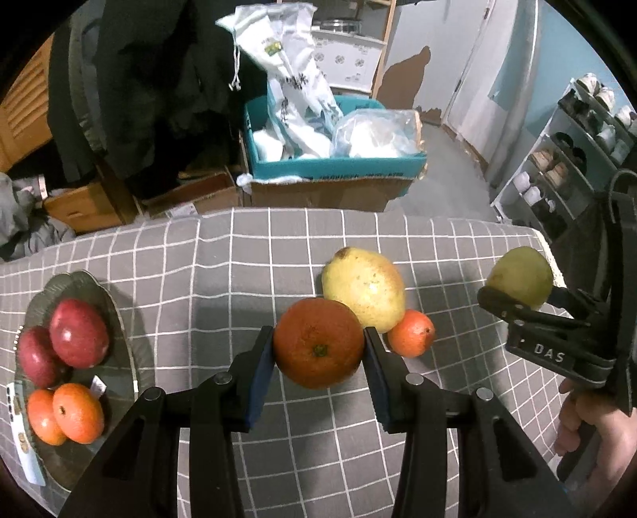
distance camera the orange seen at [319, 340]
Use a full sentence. From the viewpoint of this photo, the orange seen at [319, 340] is 9.5 cm away.
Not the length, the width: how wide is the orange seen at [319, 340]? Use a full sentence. The orange seen at [319, 340] is approximately 4.0 cm in width.
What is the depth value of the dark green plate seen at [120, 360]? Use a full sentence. Seen from the camera, the dark green plate seen at [120, 360] lies at a depth of 17.3 cm.
